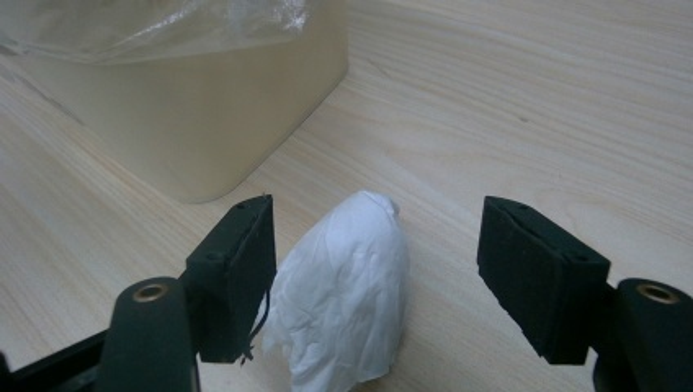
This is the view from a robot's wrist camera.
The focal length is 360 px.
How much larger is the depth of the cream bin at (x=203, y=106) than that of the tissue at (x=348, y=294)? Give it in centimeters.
2.5 cm
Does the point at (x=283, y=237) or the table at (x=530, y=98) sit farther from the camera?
The table at (x=530, y=98)
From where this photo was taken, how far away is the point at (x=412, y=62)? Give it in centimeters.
22.4 cm
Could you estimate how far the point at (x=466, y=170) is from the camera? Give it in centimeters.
17.7 cm
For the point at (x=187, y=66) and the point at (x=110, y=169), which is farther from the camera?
The point at (x=110, y=169)
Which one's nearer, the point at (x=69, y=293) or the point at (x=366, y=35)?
The point at (x=69, y=293)
